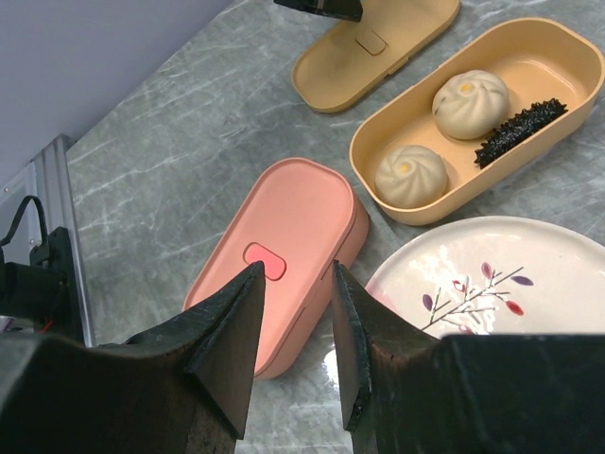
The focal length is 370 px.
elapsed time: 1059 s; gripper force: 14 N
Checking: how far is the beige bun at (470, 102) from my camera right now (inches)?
11.5
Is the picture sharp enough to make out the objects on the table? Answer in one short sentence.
Yes, the objects on the table are clear and in focus.
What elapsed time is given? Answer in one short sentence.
The elapsed time is 1059 s.
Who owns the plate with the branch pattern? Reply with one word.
Unknown
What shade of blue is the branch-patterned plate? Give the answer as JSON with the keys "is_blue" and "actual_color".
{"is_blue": false, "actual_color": "white"}
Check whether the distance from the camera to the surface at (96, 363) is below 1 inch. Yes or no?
no
